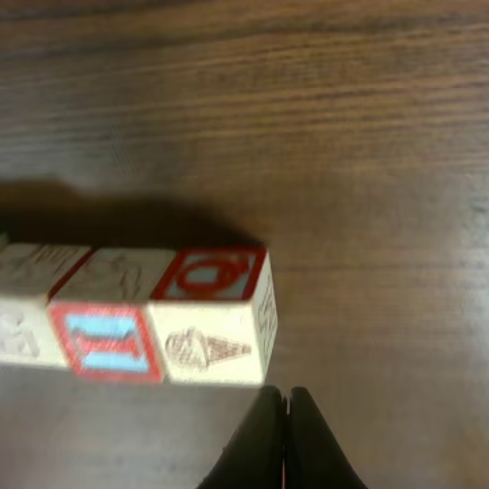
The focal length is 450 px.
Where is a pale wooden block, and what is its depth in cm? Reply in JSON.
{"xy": [6, 290], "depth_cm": 12.9}
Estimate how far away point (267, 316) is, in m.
0.136
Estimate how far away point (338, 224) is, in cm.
13.4
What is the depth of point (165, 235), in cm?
14.4
